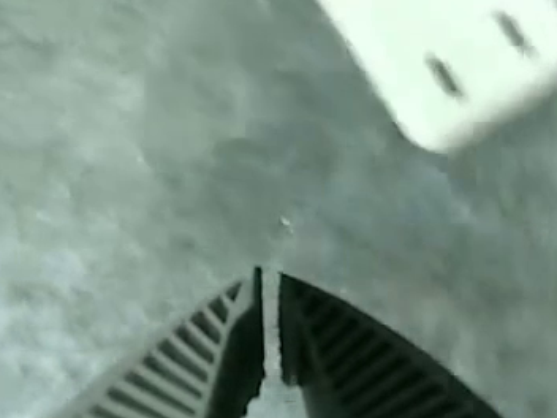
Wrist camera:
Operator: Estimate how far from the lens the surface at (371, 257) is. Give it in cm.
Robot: About 13.0 centimetres
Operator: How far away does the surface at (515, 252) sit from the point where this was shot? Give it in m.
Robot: About 0.125 metres
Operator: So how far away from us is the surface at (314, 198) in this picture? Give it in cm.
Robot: About 12.9 centimetres
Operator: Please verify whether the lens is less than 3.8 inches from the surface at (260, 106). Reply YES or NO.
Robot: NO
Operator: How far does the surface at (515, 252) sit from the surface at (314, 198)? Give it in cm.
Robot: About 3.7 centimetres
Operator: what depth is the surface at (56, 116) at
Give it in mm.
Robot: About 135 millimetres
